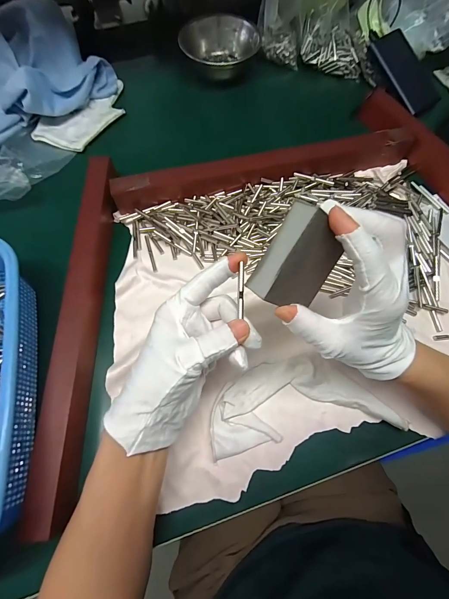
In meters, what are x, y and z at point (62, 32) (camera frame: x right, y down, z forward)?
(-0.229, -0.377, 0.398)

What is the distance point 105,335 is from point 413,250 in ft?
1.231

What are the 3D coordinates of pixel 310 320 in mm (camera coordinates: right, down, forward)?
(61, 15, 201)

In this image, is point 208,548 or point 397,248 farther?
point 208,548

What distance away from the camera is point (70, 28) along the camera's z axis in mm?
410

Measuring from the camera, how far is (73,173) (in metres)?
0.418

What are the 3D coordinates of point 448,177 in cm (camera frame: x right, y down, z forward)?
(29.8, -16.2, 37.4)

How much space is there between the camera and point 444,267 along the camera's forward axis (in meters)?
0.340

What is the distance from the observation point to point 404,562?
24.9 centimetres

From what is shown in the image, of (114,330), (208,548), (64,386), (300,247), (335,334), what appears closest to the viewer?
(300,247)

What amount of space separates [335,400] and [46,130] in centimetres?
53.3

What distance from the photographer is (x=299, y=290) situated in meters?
0.207

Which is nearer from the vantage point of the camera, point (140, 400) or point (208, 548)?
point (140, 400)

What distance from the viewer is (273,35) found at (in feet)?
1.514

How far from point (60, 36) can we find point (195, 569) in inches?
29.28

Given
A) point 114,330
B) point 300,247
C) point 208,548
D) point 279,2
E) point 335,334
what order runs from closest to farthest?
point 300,247, point 335,334, point 114,330, point 208,548, point 279,2

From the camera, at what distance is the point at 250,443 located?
26.8cm

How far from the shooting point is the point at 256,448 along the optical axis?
0.890 feet

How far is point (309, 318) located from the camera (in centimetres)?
20.0

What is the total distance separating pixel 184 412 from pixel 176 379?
0.042 meters

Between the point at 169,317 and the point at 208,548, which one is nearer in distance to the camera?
the point at 169,317

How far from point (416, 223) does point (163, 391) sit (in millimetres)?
362

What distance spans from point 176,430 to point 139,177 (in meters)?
0.296
